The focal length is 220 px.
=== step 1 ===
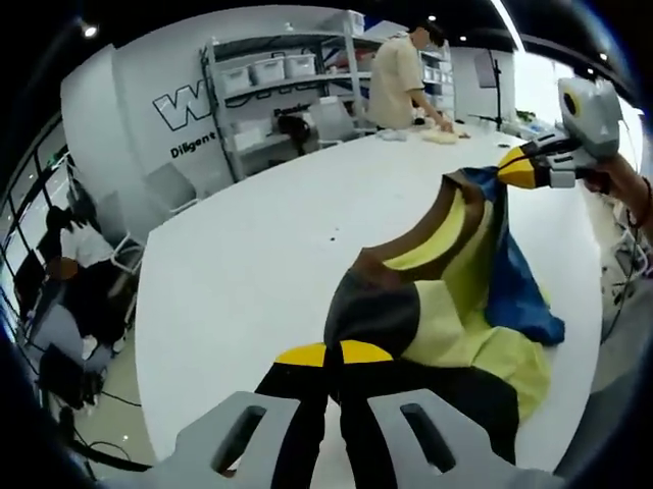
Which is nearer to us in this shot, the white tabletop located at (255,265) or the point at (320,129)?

white tabletop located at (255,265)

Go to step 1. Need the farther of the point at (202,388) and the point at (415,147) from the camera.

point at (415,147)

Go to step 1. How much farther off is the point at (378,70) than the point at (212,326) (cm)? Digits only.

72

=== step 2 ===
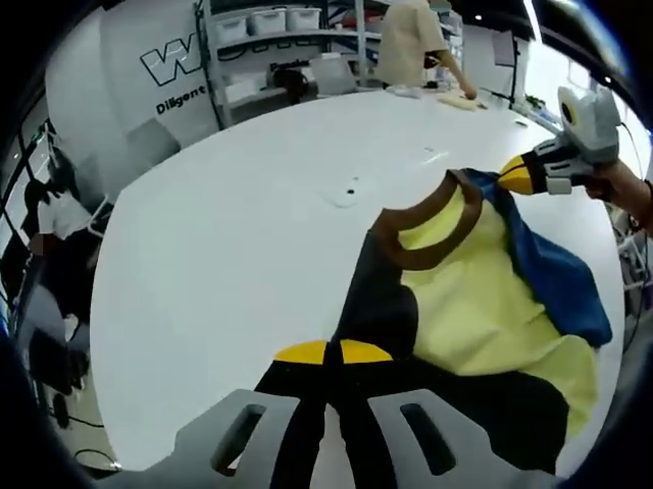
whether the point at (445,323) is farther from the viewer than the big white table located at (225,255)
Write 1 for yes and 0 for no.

0

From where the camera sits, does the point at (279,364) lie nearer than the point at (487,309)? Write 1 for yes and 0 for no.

1

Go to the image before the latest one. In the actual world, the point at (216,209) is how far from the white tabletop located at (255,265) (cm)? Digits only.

37

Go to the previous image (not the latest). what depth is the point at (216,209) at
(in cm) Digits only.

64

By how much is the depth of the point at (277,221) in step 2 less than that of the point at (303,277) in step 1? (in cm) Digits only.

10

